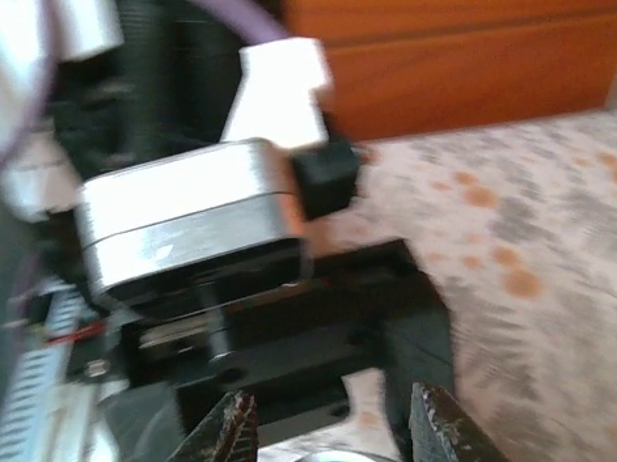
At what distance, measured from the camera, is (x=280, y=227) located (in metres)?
0.10

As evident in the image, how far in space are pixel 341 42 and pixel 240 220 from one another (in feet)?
2.20

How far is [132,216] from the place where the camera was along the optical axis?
0.10m

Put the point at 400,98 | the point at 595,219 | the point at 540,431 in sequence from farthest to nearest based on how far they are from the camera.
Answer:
the point at 400,98, the point at 595,219, the point at 540,431

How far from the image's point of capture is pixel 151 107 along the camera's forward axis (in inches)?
6.98

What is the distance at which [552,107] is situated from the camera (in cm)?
82.9

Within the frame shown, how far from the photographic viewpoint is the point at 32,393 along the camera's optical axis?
0.47 meters

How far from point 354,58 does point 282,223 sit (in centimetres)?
68.1

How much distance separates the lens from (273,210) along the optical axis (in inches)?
3.83

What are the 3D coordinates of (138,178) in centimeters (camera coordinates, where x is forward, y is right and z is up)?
(9.9, -3.3, 1.0)

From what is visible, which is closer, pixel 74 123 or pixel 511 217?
pixel 74 123

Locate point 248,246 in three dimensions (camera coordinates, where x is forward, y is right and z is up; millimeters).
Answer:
(95, -11, -3)

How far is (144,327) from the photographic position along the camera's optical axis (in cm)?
15.6

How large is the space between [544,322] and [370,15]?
0.46 meters

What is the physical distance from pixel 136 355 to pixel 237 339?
32 millimetres

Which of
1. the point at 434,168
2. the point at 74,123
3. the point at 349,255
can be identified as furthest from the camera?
the point at 434,168

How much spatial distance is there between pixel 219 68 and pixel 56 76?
101mm

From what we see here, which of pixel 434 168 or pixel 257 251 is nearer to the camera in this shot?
pixel 257 251

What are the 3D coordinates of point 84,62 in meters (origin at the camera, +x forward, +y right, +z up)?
(0.230, -0.100, 0.075)

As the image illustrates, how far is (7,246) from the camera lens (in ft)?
2.08

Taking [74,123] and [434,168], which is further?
[434,168]

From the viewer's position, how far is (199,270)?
9.9 cm
